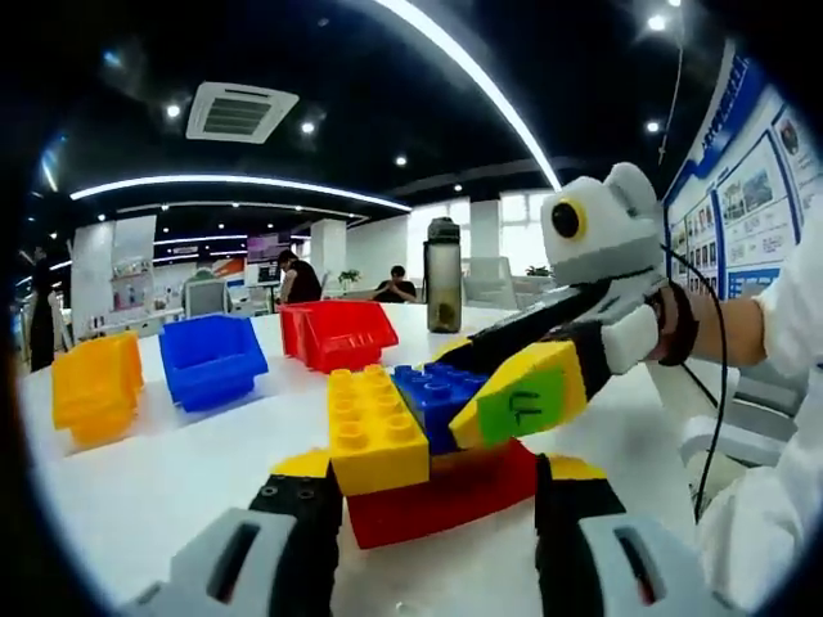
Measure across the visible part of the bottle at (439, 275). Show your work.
Physical size ≈ 7.4 cm
Edge pixels: (425, 275), (461, 275)
Size in pixels = 461 − 425 = 36 px
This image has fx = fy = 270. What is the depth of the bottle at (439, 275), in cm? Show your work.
Distance = focal length × physical size ÷ size in pixels = 270 × 7.4 ÷ 36 = 55.5 cm
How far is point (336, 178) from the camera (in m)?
3.83
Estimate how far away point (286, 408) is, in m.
0.22
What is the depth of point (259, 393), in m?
0.25
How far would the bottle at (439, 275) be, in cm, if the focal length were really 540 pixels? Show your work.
Distance = focal length × physical size ÷ size in pixels = 540 × 7.4 ÷ 36 = 111.0 cm
